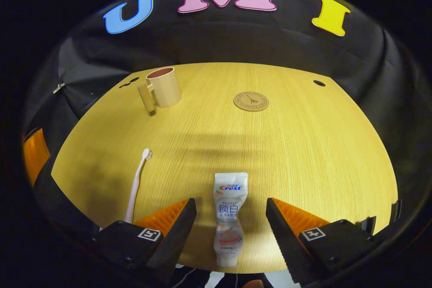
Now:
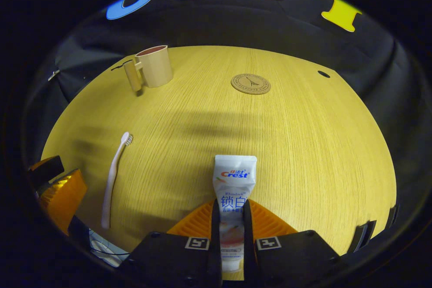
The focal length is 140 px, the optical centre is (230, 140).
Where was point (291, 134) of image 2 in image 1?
[287, 144]
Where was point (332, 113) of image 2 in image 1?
[326, 121]
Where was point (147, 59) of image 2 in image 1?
[158, 81]
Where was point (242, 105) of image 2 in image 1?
[244, 122]
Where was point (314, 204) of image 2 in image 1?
[310, 203]
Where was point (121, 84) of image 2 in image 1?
[133, 102]
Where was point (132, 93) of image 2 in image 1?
[145, 112]
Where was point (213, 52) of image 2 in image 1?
[214, 70]
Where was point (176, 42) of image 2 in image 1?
[178, 60]
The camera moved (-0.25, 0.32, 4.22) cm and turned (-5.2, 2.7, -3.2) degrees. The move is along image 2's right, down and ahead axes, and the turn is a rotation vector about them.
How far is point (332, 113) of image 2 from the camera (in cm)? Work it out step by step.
Same point in image 1: (326, 121)
Lens distortion: too large to triangulate
Depth ≈ 25.1 cm
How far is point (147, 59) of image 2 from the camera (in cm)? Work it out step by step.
Same point in image 1: (158, 81)
Lens distortion: too large to triangulate
Depth ≈ 20.3 cm
